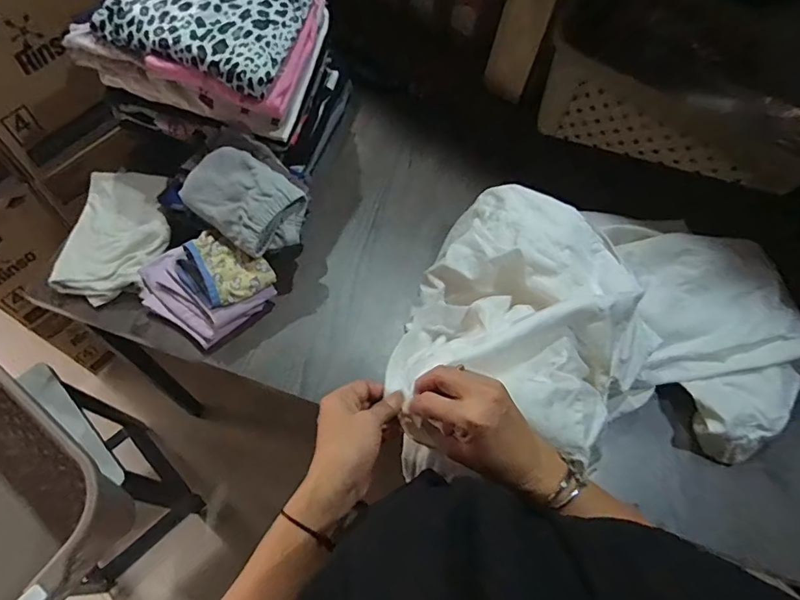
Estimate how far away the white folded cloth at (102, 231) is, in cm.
76.1
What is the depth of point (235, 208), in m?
0.648
